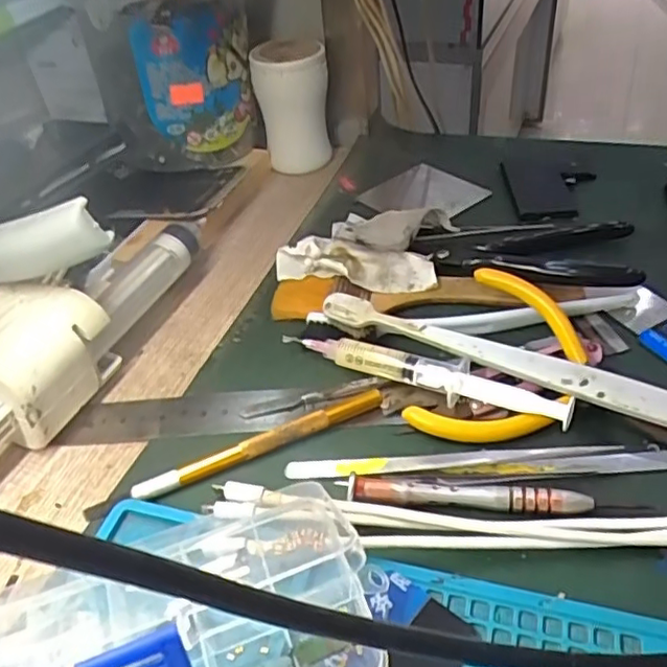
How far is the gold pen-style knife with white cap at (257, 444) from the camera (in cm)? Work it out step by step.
Endpoints: (132, 496), (382, 395)
True size ≈ 11.9 cm
Size in pixels = √((382 − 132)² + (496 − 395)²) = 270 px
Focal length ≈ 640 px
Depth = focal length × true size / size in pixels = 640 × 11.9 / 270 = 28.2 cm
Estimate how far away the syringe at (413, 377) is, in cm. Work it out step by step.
Endpoints: (286, 336), (570, 423)
True size ≈ 13.9 cm
Size in pixels = √((570 − 286)² + (423 − 336)²) = 297 px
Depth = focal length × true size / size in pixels = 640 × 13.9 / 297 = 30.0 cm
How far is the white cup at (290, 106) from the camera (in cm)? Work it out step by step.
Endpoints: (286, 39), (300, 174)
True size ≈ 10.1 cm
Size in pixels = √((300 − 286)² + (174 − 39)²) = 136 px
Depth = focal length × true size / size in pixels = 640 × 10.1 / 136 = 47.5 cm
